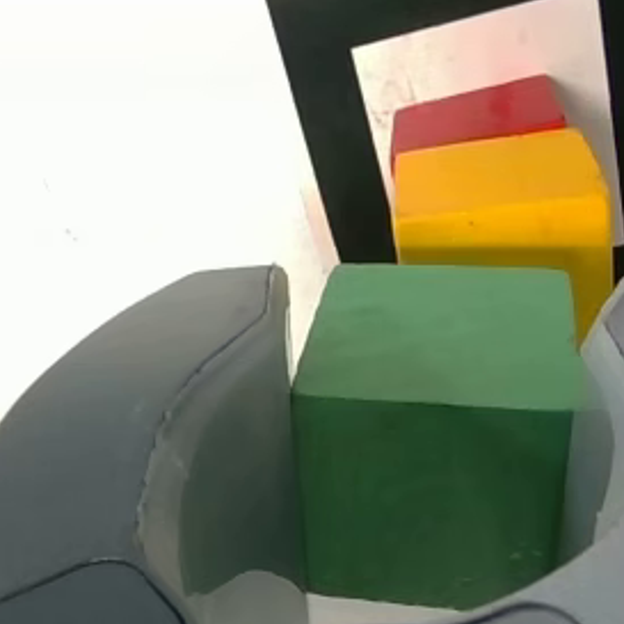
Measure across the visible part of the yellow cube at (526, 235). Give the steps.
Real size ≈ 3.8 cm
Opposite edges: (397, 242), (609, 232)
Size in the image = sqrt((609 - 397)^2 + (242 - 232)^2) = 212 px
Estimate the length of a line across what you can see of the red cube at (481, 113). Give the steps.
Real size ≈ 4.0 cm
Opposite edges: (393, 131), (559, 99)
Size in the image = sqrt((559 - 393)^2 + (131 - 99)^2) = 169 px
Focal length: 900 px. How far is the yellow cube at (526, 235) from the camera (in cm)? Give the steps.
Depth = focal length * real size / size in the image = 900 * 3.8 / 212 = 16.1 cm
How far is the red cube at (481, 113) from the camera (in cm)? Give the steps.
Depth = focal length * real size / size in the image = 900 * 4.0 / 169 = 21.3 cm
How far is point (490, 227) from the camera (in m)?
0.16
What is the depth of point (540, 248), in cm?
16.2
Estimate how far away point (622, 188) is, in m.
0.24
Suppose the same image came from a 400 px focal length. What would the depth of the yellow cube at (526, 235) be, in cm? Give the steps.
Depth = focal length * real size / size in the image = 400 * 3.8 / 212 = 7.2 cm
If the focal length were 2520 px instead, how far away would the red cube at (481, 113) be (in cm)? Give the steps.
Depth = focal length * real size / size in the image = 2520 * 4.0 / 169 = 59.6 cm
